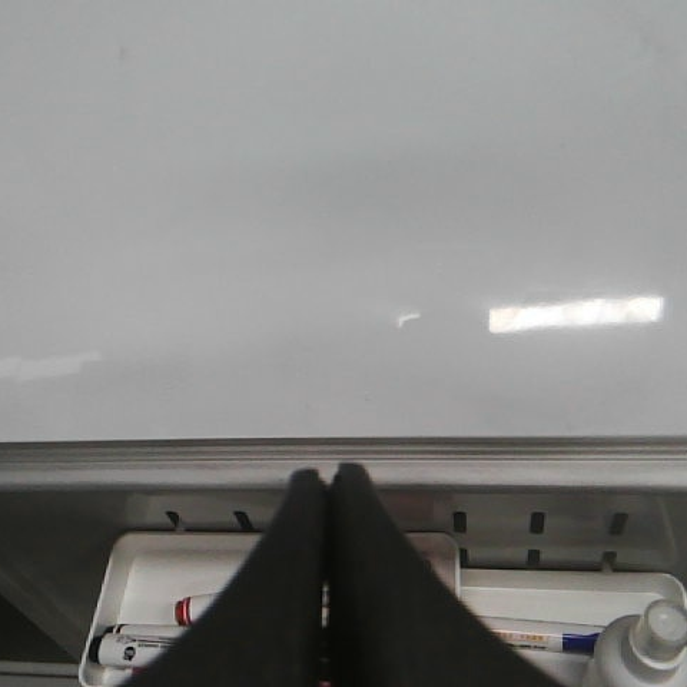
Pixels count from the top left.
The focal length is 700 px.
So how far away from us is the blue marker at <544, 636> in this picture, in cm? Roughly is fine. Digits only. 36
